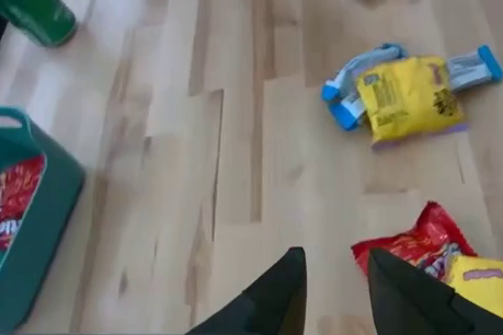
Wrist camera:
Which gripper-frame move puts the fingers right at the yellow packet located at (410,103)?
[a] 0.073m to the left, 0.031m down, 0.197m forward
[b] 0.073m to the right, 0.031m down, 0.197m forward
[c] 0.073m to the left, 0.031m up, 0.197m forward
[d] 0.073m to the right, 0.031m up, 0.197m forward
Answer:
d
Project the fingertip-to-red packet located at (425,245) vector onto the approach axis: how long is it?
[a] 0.195m
[b] 0.126m
Answer:
b
Give me the side offset to the red packet located at (425,245), measured from the fingertips.
[a] 0.073m to the left
[b] 0.073m to the right
Answer:
b
